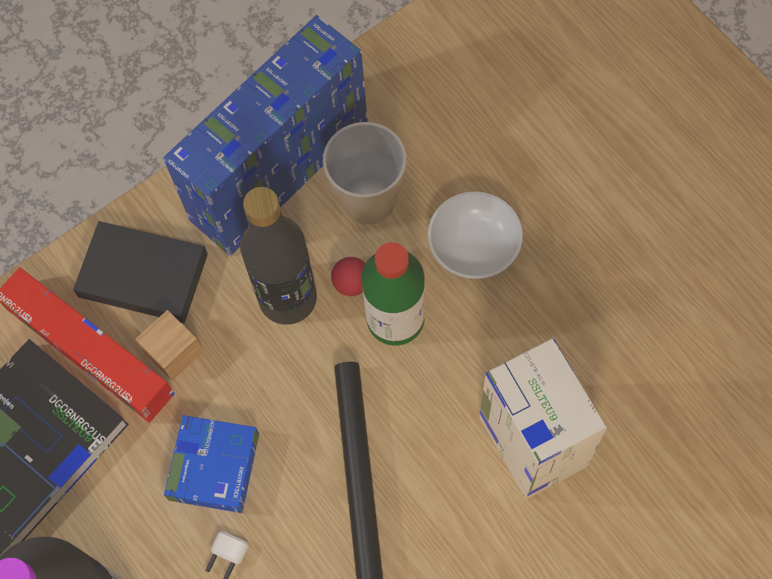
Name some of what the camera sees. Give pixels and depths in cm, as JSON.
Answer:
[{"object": "cup", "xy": [366, 170], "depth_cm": 137.0}]

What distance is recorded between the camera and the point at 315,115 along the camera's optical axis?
128.4 cm

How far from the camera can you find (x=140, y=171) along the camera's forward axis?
6.788 feet

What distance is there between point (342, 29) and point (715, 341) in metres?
1.05

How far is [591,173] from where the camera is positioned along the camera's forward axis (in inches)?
54.15

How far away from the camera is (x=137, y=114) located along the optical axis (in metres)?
2.10

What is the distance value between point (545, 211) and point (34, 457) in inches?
22.35

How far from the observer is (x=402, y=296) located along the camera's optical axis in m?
1.20

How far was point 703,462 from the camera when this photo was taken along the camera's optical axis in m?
1.26

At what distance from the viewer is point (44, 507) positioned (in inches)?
49.26

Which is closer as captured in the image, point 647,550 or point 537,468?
point 537,468

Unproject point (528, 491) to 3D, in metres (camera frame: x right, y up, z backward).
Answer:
(0.132, -0.188, -1.223)

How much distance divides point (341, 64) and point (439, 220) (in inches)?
7.67

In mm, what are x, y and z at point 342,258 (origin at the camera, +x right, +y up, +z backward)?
(-43, 31, -1317)

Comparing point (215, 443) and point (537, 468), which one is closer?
point (537, 468)

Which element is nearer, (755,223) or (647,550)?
(647,550)

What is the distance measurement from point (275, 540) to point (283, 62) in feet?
1.50

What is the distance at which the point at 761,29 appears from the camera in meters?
2.13
